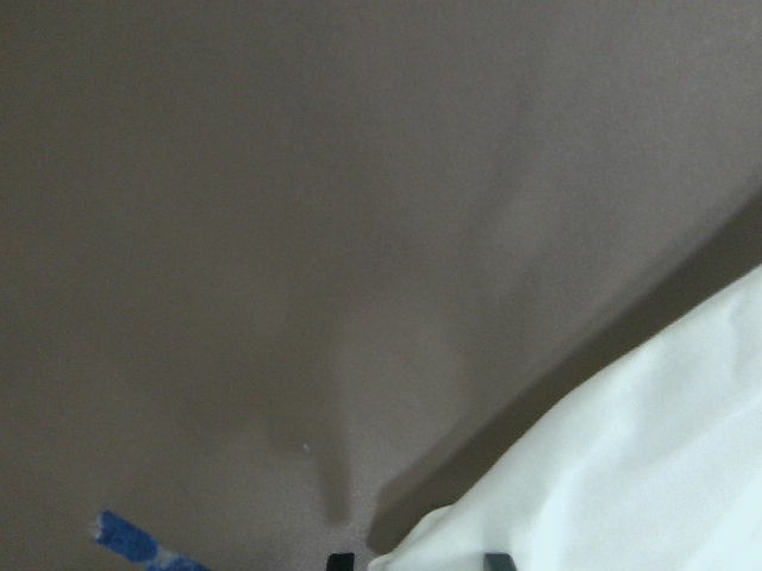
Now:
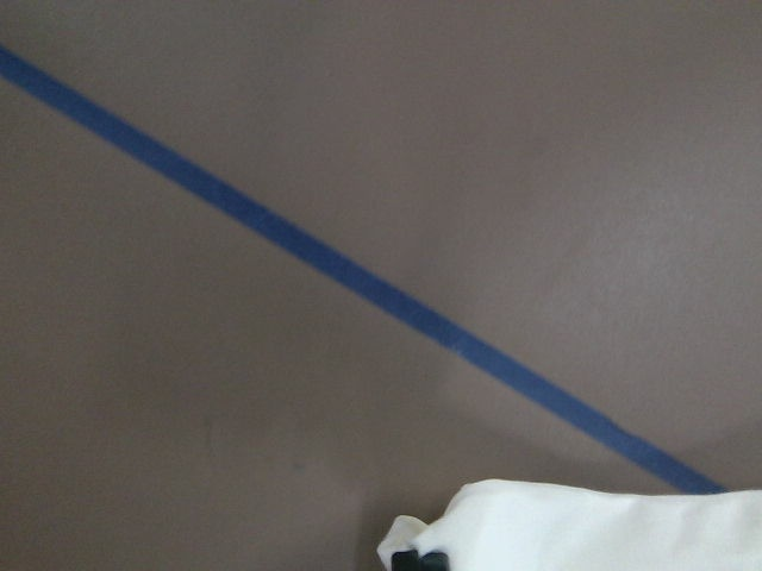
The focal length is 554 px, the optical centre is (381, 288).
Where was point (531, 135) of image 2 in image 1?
out of view
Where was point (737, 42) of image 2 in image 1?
out of view
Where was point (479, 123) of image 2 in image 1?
out of view
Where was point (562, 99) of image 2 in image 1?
out of view
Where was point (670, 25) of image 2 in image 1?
out of view
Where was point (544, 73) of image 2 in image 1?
out of view
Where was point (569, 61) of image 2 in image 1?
out of view
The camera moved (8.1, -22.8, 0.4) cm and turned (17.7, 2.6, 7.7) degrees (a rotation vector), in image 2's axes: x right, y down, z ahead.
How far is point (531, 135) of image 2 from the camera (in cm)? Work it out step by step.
Match in image 1: out of view, so can't triangulate
Depth ≈ 23.2 cm
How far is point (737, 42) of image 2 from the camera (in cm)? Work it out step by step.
Match in image 1: out of view, so can't triangulate
Depth ≈ 25.5 cm
